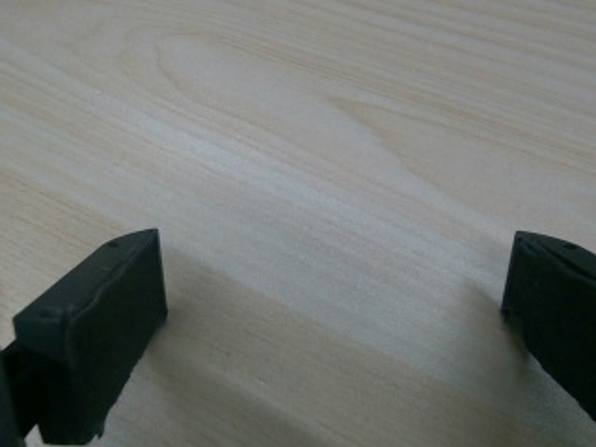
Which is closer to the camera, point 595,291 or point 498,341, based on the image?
point 595,291

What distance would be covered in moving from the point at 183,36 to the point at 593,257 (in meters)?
0.144

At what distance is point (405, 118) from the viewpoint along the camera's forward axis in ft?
0.426

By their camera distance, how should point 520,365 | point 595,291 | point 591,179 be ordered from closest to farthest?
point 595,291
point 520,365
point 591,179

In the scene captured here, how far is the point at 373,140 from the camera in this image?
0.412ft

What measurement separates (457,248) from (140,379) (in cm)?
8.5

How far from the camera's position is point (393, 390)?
9.1 centimetres

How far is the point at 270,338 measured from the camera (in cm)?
9.7

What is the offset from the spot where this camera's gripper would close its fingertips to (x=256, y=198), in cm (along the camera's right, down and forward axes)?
(-2.1, -1.4, 0.3)

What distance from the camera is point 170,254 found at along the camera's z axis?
108 mm

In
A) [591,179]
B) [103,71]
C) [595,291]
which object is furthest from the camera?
[103,71]

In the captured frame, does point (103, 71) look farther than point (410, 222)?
Yes

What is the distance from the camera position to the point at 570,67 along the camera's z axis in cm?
14.0

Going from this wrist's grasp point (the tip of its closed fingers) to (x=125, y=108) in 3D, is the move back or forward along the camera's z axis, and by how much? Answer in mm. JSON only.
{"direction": "forward", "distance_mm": 20}

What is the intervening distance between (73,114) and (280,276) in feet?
0.292

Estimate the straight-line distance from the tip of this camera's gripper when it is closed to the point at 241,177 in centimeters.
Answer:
3.3

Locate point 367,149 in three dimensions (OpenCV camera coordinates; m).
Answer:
(0.021, -0.022, 0.124)

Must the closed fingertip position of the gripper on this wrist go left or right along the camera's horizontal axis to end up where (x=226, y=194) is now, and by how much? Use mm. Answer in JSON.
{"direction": "left", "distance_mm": 29}

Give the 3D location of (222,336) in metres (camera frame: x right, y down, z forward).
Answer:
(-0.018, 0.027, 0.097)

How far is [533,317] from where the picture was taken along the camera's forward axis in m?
0.078

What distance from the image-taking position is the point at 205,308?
10.1 cm

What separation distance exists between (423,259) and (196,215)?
63 mm

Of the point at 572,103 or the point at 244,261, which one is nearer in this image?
the point at 244,261

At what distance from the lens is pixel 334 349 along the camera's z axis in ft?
0.314

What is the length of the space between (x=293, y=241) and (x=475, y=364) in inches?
2.10

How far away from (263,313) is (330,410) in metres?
0.027

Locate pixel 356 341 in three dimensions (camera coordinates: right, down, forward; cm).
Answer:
(1.4, 2.8, 9.7)
